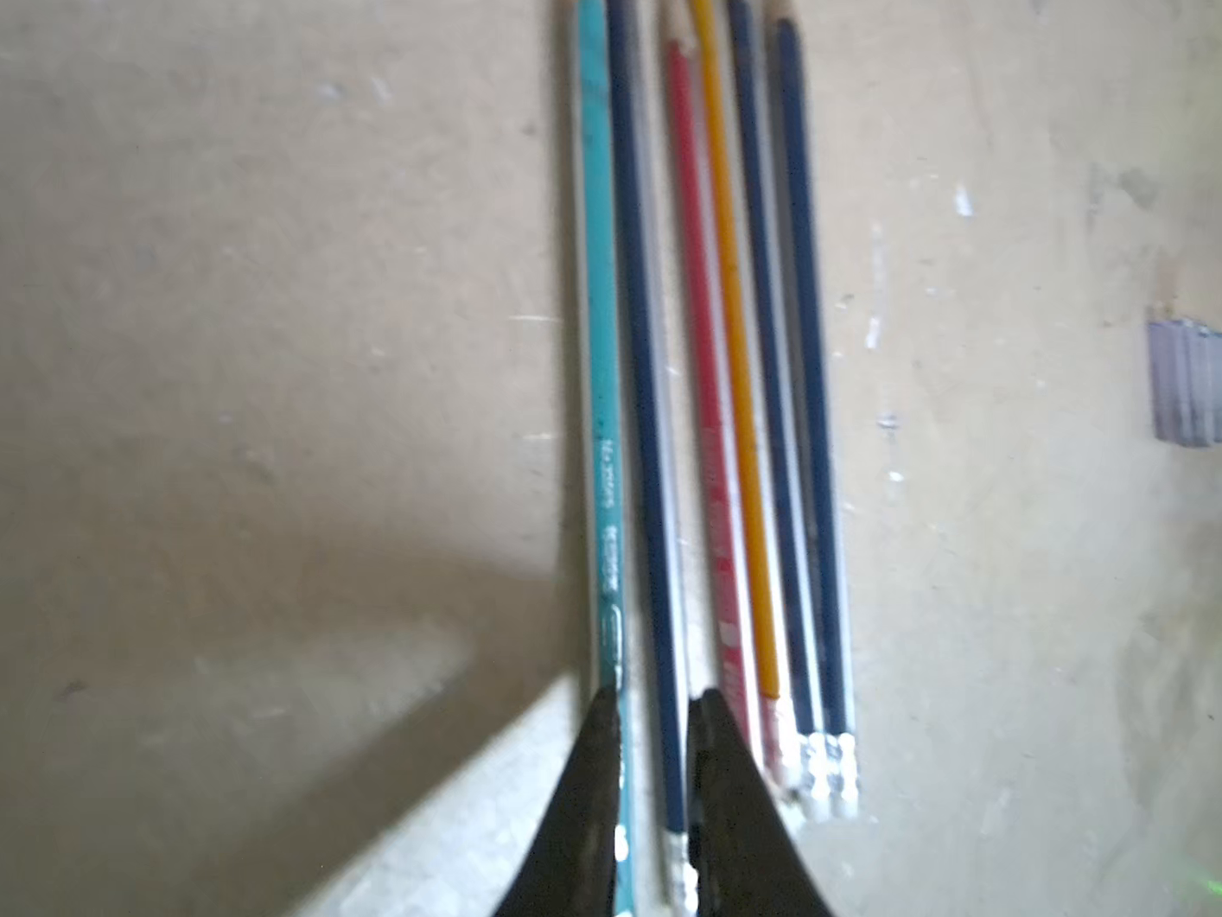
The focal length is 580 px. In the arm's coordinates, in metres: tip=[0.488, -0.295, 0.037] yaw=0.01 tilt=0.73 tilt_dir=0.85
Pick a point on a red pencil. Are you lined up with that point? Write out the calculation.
Red pencil: pixel (722, 492)
Where the gripper would land, going straight down: (616, 692)
Offset right in the picture: about 0.022 m
Offset up in the picture: about 0.034 m
Picture right, in the arm's axes = (cos(yaw), sin(yaw)) = (cos(0.01), sin(0.01)) = (1.000, 0.010)
Picture up, in the arm's axes = (-sin(yaw), cos(yaw)) = (-0.010, 1.000)
Move = offset right * picture right + offset up * picture up = 0.022 * (1.000, 0.010) + 0.034 * (-0.010, 1.000) = (0.022, 0.034) m
Goal = tip + move = (0.488, -0.295) + (0.022, 0.034) = (0.510, -0.261) m
Distance to move = sqrt(0.022^2 + 0.034^2) = 0.040 m
Lined up (within 0.02 m)? 0.040 >= 0.02, so no
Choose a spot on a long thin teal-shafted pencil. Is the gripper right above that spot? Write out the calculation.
Long thin teal-shafted pencil: pixel (588, 30)
Where the gripper would land, going straight down: (616, 692)
Offset right in the picture: about -0.009 m
Offset up in the picture: about 0.112 m
Picture right, in the arm's axes = (cos(yaw), sin(yaw)) = (cos(0.01), sin(0.01)) = (1.000, 0.010)
Picture up, in the arm's axes = (-sin(yaw), cos(yaw)) = (-0.010, 1.000)
Move = offset right * picture right + offset up * picture up = -0.009 * (1.000, 0.010) + 0.112 * (-0.010, 1.000) = (-0.010, 0.112) m
Goal = tip + move = (0.488, -0.295) + (-0.010, 0.112) = (0.478, -0.183) m
Distance to move = sqrt((-0.010)^2 + 0.112^2) = 0.112 m
Lined up (within 0.02 m)? 0.112 >= 0.02, so no
